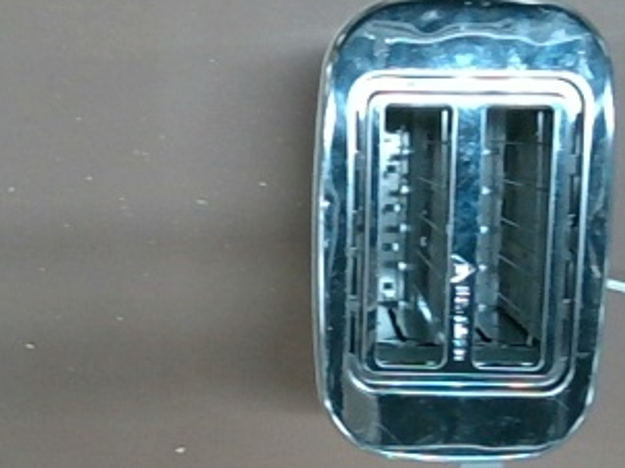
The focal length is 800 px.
Is there a toaster in this image? True or false?
=> true
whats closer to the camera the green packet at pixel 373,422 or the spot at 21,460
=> not in frame
I want to know how far the spot at 318,46 is from the spot at 13,163. Report lengths in inches. Leave out the unit.
=> 9.6
How far away from the viewer does the spot at 372,281 sit, in inches? Leave out the unit.
=> 16.6
